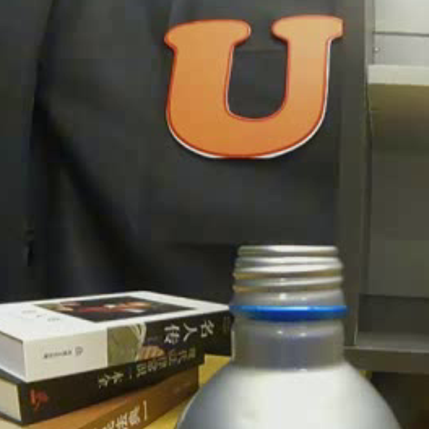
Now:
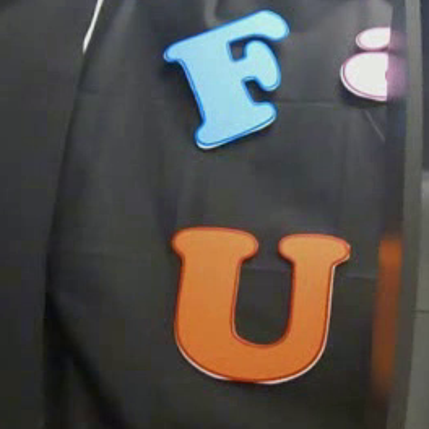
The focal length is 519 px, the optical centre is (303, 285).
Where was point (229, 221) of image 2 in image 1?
[222, 14]
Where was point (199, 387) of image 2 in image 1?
[190, 168]
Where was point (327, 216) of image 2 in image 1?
[320, 2]
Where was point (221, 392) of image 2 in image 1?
[214, 171]
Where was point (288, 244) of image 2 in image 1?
[282, 26]
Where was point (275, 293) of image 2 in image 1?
[269, 70]
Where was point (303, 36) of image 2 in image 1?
out of view
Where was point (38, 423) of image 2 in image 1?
[24, 231]
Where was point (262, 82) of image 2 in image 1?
out of view
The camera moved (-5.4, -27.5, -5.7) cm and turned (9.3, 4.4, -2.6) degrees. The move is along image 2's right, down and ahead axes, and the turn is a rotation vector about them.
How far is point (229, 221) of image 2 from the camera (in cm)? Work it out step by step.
Same point in image 1: (222, 14)
Lens distortion: too large to triangulate
Depth ≈ 89.9 cm
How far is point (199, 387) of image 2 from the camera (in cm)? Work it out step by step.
Same point in image 1: (190, 168)
Lens distortion: too large to triangulate
Depth ≈ 83.4 cm
